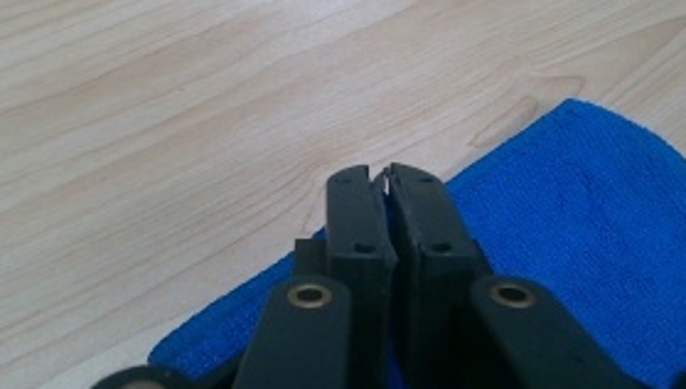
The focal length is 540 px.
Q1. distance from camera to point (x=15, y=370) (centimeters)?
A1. 13.9 centimeters

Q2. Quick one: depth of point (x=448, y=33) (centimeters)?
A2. 21.5 centimeters

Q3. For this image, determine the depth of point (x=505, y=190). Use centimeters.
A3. 17.9 centimeters

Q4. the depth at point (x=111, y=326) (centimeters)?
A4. 14.7 centimeters

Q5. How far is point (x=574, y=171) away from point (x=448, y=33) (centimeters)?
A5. 7.4 centimeters

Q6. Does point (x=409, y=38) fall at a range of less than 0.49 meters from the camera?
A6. yep

